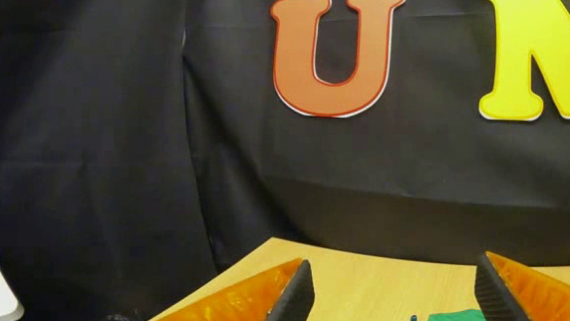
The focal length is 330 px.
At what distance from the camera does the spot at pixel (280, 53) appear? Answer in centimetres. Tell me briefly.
Approximately 62.6cm.

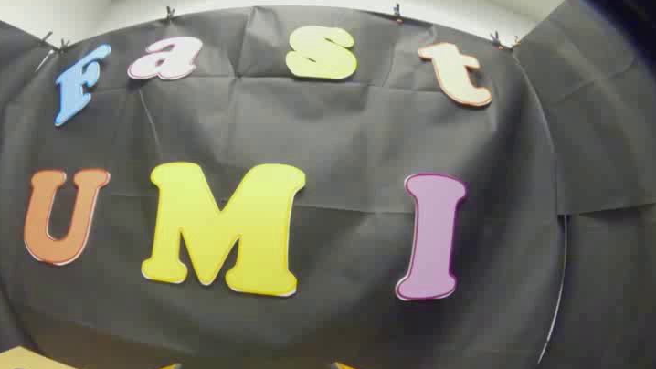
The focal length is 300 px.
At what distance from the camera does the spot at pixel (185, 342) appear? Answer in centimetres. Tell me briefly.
Approximately 47.8cm.

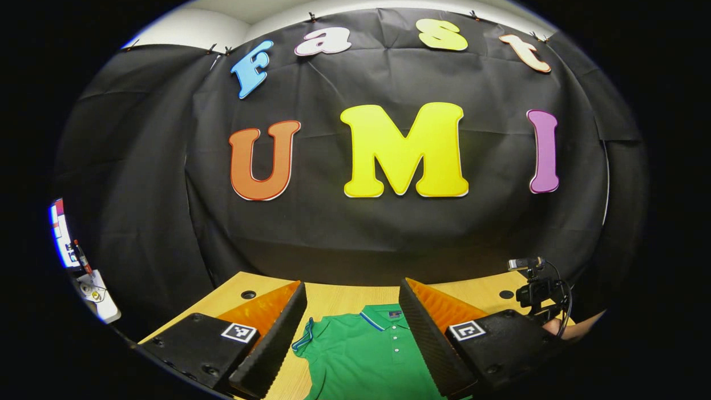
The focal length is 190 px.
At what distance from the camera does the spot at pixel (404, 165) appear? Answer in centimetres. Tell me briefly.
Approximately 44.9cm.

